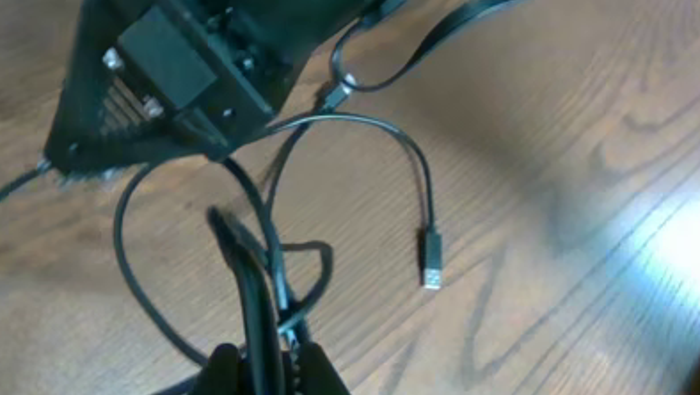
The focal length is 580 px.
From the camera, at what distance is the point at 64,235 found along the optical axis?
1.058ft

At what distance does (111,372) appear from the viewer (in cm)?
31.5

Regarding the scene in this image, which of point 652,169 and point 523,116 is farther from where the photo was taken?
point 652,169

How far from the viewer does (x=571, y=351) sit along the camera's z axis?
0.472m

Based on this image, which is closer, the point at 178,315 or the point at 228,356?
the point at 228,356

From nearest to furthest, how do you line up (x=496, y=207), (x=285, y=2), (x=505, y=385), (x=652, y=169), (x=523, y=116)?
(x=285, y=2), (x=505, y=385), (x=496, y=207), (x=523, y=116), (x=652, y=169)

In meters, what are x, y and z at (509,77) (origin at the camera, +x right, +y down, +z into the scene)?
(0.139, -0.107, 0.533)

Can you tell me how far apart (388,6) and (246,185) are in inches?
8.61

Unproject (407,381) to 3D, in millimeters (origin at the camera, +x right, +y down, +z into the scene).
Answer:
(36, 122, 400)

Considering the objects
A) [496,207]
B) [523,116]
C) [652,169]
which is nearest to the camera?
[496,207]

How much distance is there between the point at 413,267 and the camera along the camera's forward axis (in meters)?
0.428

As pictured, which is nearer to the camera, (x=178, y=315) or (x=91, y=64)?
(x=91, y=64)

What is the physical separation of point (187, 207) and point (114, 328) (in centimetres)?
8.6

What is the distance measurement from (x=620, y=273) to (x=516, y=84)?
182 millimetres

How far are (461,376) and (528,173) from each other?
18.4 cm

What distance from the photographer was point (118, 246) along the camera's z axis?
0.335 m

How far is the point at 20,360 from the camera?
295 millimetres

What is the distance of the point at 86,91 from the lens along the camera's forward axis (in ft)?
0.635

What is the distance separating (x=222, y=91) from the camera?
0.171 meters

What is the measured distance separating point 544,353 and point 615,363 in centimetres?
6.9

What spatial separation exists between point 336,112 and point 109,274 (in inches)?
7.94

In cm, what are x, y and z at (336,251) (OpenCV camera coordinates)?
(-1.1, 3.7, 40.4)

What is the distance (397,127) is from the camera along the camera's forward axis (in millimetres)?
460
